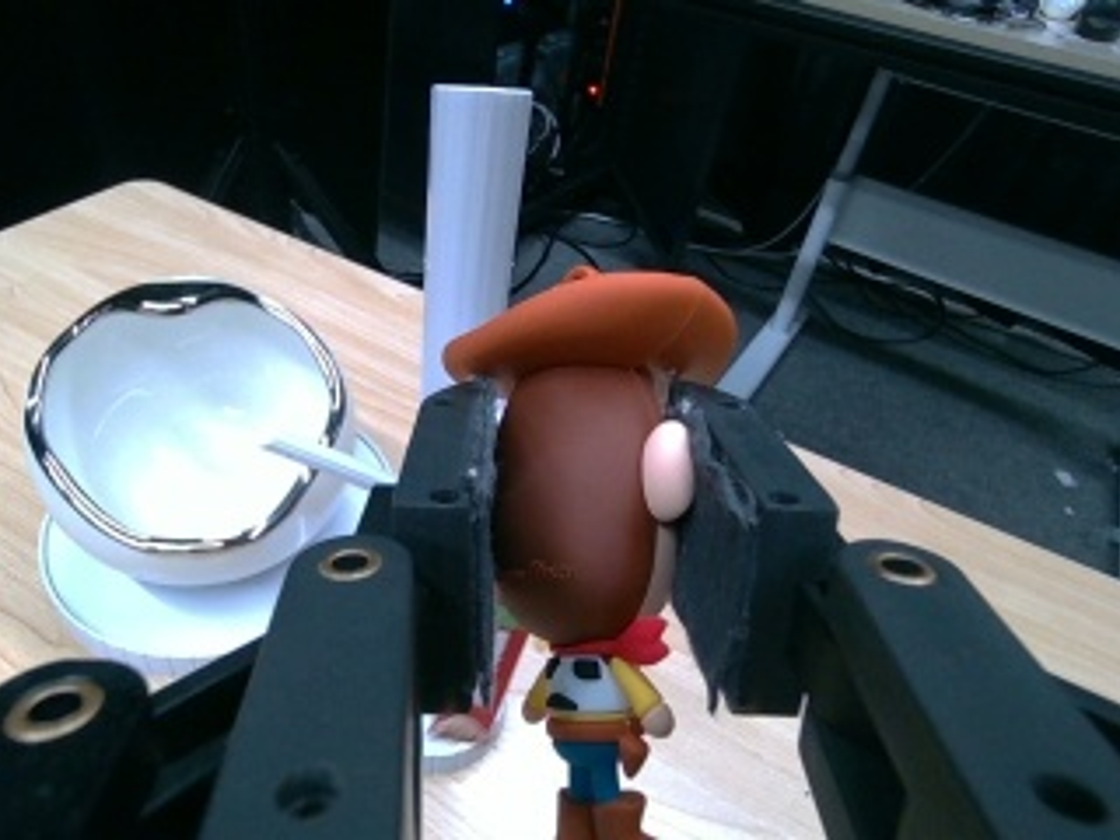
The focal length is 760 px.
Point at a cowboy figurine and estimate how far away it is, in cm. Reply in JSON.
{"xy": [586, 351], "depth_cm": 10.0}
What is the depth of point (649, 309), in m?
0.097
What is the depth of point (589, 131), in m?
1.926
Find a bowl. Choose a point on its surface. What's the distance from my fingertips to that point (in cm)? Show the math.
Where the fingertips would meet: at (576, 463), depth ≈ 11.2 cm
Bowl: at (187, 376), depth ≈ 36.3 cm
Forward = object depth − fingertip depth = 36.3 − 11.2 = 25.1 cm
Right of the fingertips ≈ -16.6 cm
Down from the fingertips ≈ -2.7 cm
Straight-line distance = √(forward² + right² + down²) = √(25.1² + (-16.6)² + (-2.7)²) = 30.2 cm
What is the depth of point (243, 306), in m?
0.332
